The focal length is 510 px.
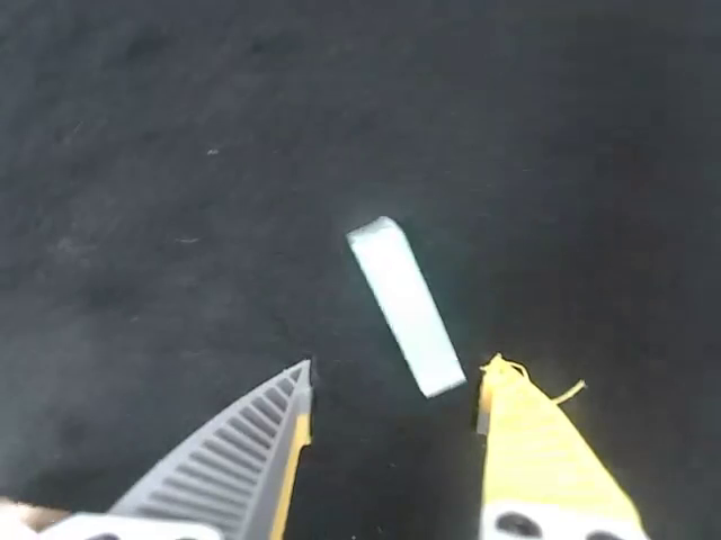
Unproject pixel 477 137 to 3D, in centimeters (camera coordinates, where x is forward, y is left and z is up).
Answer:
(18.5, -4.7, 4.6)

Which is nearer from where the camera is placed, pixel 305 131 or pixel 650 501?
pixel 305 131

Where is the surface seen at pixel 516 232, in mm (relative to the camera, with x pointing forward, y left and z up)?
(198, -65, 13)

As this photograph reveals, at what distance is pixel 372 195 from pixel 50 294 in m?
0.117

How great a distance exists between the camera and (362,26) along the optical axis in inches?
6.61

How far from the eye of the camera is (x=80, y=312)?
180mm

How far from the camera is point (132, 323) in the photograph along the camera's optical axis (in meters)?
0.185

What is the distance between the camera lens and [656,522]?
0.254 meters

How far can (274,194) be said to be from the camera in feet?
0.584

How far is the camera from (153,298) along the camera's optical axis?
0.183 metres

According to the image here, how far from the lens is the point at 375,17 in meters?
0.168

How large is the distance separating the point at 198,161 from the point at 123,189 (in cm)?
2.6

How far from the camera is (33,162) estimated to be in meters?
0.164

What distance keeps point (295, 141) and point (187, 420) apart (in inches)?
4.50

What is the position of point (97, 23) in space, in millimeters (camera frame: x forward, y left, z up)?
(155, 76, 73)

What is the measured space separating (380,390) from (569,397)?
8.5 centimetres

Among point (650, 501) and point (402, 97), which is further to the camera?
point (650, 501)

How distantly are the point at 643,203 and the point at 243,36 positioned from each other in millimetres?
161

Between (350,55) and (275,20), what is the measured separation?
0.026 metres

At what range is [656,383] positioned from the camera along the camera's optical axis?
0.227 m
